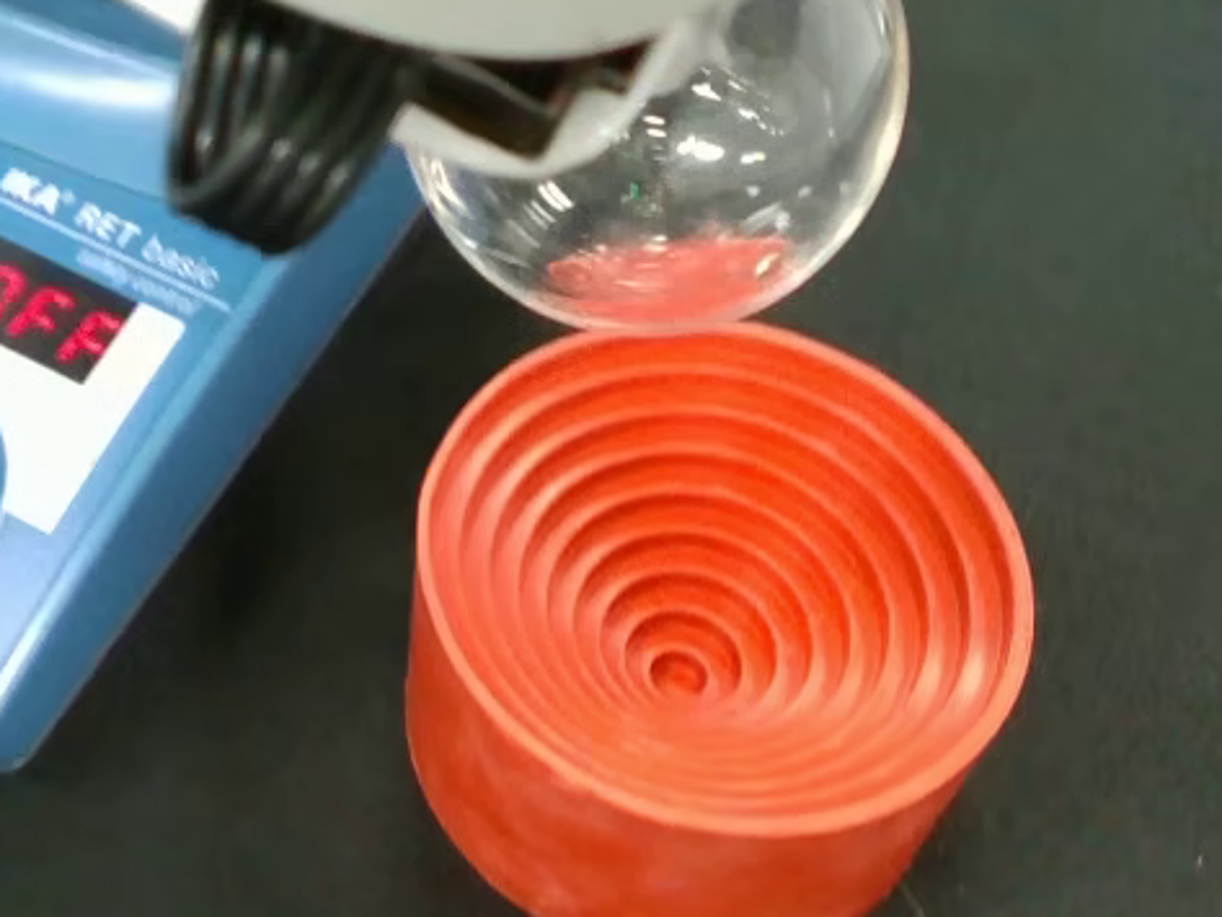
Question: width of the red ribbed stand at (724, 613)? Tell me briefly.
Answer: About 90 millimeters across.

